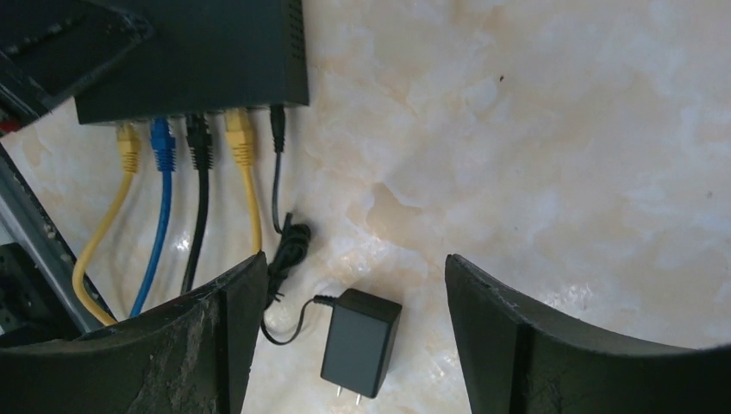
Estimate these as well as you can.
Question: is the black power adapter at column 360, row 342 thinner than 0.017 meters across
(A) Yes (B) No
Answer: B

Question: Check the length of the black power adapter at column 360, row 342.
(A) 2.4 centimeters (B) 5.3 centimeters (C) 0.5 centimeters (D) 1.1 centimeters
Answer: B

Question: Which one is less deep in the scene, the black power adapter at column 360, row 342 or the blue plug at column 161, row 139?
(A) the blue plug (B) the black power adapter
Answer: B

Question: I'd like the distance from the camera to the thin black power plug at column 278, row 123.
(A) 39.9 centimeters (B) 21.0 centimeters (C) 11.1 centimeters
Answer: B

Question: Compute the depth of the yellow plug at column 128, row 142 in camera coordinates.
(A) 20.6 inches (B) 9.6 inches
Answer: B

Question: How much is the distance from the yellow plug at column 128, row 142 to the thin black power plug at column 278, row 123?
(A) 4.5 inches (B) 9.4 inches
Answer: A

